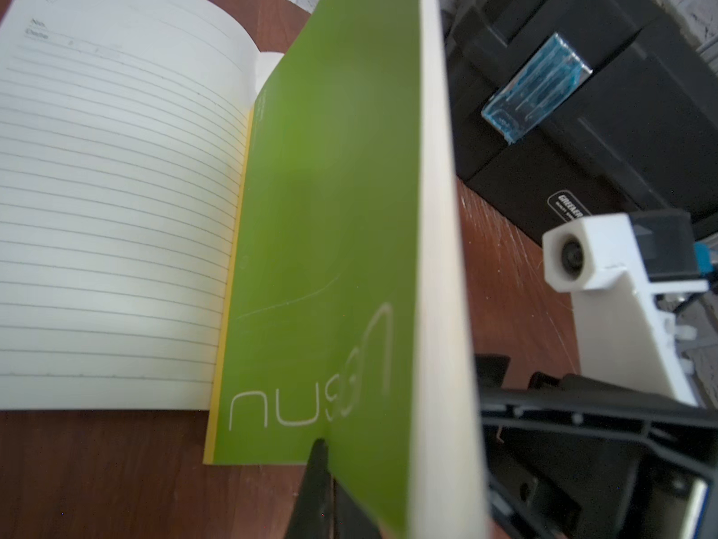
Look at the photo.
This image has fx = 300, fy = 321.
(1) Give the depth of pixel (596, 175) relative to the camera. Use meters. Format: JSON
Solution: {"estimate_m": 0.309}
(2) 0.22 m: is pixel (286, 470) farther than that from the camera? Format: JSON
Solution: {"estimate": false}
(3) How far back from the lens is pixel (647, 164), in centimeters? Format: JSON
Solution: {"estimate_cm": 29.8}
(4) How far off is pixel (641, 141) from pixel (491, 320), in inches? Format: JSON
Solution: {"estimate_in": 7.6}
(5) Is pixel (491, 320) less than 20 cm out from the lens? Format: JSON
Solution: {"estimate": false}
